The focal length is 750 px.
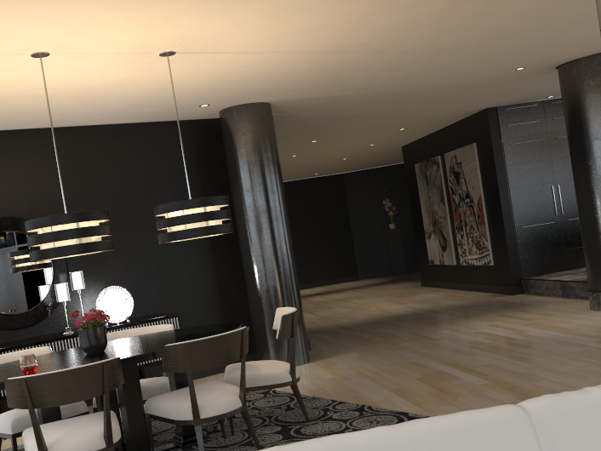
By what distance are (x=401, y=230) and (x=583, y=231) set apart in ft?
34.4

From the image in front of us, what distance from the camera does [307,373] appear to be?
7.17 metres

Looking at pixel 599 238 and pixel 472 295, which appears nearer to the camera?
pixel 599 238

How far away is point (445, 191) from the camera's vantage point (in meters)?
13.0

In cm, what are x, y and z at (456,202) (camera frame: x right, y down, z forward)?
(254, -37, 1250)

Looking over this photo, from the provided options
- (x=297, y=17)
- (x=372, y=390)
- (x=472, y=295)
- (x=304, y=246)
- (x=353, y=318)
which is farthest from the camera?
(x=304, y=246)

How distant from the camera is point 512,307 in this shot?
975 centimetres

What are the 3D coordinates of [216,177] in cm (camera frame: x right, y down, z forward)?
(-91, -52, 817)

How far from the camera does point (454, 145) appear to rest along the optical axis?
12.4 metres

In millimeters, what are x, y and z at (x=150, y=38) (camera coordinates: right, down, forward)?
(-979, -1213, 4910)

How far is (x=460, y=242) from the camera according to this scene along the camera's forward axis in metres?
12.6

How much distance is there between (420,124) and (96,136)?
5.87m

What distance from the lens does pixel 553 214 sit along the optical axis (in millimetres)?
11208

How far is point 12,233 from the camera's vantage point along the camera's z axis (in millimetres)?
6897

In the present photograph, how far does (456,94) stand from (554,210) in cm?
287

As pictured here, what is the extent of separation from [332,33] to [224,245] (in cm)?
321

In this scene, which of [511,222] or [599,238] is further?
[511,222]

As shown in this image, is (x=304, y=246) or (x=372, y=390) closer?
(x=372, y=390)

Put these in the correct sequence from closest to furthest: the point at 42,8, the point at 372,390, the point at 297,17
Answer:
the point at 42,8 < the point at 297,17 < the point at 372,390

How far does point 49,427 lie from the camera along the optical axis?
4.22 m

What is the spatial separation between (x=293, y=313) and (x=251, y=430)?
0.92 meters

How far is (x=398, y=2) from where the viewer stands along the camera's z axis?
5066 mm

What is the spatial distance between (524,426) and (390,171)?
17329 millimetres
